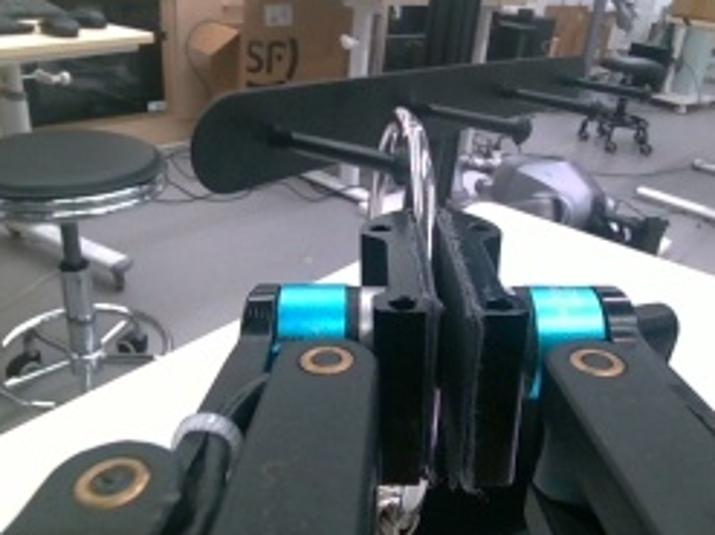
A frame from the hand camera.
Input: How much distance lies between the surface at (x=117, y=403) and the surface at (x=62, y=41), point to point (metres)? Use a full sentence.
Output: A straight line from the surface at (x=117, y=403) to the surface at (x=62, y=41) would be 1.14 m long.
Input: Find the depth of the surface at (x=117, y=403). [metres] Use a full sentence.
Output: Along the camera's viewing axis, the surface at (x=117, y=403) is 0.36 m out.
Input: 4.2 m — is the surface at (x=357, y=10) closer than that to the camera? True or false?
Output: True.
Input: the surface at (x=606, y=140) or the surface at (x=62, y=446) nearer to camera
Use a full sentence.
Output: In the comparison between the surface at (x=606, y=140) and the surface at (x=62, y=446), the closer to the camera is the surface at (x=62, y=446).
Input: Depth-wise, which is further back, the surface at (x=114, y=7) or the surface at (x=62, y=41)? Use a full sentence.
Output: As for the surface at (x=114, y=7) and the surface at (x=62, y=41), the farther away is the surface at (x=114, y=7).
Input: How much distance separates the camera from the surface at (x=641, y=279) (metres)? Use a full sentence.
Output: The distance from the camera to the surface at (x=641, y=279) comes out to 0.53 m.
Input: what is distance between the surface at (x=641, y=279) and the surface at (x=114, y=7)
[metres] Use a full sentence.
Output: Taking depth into account, the surface at (x=641, y=279) and the surface at (x=114, y=7) are 2.28 m apart.
